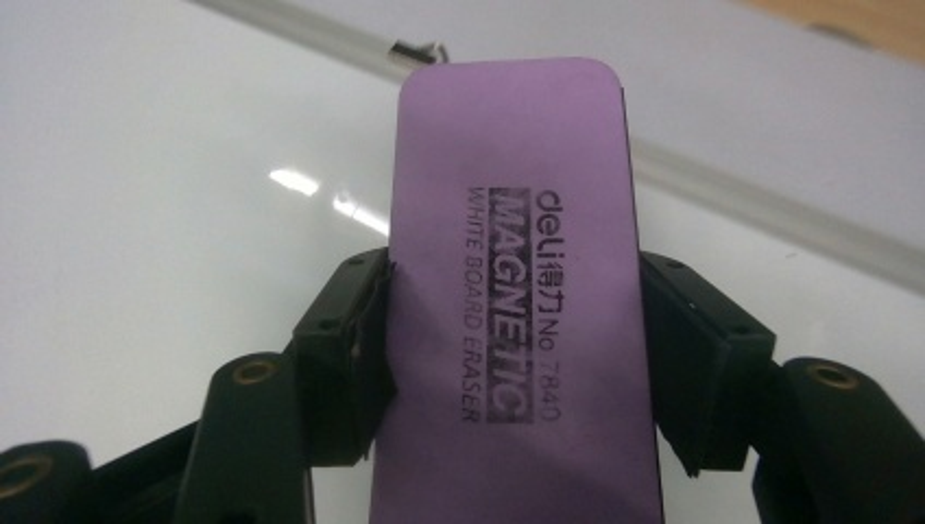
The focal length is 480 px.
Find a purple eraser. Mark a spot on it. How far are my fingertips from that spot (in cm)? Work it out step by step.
Where the fingertips would meet: pixel (499, 289), depth ~ 11.2 cm
Purple eraser: pixel (515, 442), depth ~ 7.6 cm
Forward = object depth - fingertip depth = 7.6 - 11.2 = -3.6 cm
Right of the fingertips ~ 0.0 cm
Down from the fingertips ~ 2.3 cm
Distance = sqrt(forward**2 + right**2 + down**2) = sqrt((-3.6)**2 + 0.0**2 + 2.3**2) = 4.3 cm
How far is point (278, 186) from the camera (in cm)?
16.8
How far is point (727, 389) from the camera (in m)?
0.07
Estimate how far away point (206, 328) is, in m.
0.15
